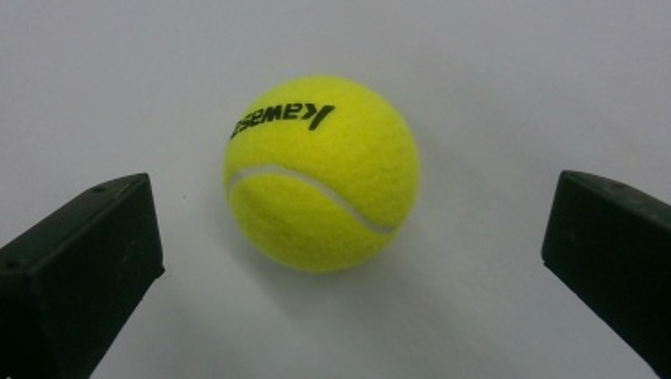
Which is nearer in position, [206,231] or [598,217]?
[598,217]

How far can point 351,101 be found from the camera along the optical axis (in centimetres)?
11.6

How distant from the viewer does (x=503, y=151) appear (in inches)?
7.06

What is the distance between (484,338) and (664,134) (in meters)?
0.130

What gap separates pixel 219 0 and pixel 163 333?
171mm

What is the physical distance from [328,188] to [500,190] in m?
0.098

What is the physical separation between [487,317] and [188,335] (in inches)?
4.58

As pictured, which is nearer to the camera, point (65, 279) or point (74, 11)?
point (65, 279)

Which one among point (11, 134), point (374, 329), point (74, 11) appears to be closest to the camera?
point (374, 329)

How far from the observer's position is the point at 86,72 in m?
0.193

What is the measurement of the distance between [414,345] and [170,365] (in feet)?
0.304

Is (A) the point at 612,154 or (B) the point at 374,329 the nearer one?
(B) the point at 374,329

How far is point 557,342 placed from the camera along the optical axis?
0.150 meters

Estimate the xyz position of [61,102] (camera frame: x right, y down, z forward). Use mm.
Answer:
(-135, -43, 186)

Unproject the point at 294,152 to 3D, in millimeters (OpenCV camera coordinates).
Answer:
(-12, -10, 109)

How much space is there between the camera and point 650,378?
146 mm

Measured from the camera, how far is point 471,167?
17.6 cm

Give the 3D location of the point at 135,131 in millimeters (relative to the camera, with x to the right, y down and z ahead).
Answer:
(-95, -28, 181)

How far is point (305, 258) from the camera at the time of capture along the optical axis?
0.122 meters

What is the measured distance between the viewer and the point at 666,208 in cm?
7.1

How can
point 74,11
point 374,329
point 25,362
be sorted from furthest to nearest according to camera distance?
point 74,11 → point 374,329 → point 25,362

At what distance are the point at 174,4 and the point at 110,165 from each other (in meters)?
0.098

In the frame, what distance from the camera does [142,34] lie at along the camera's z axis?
0.202 meters
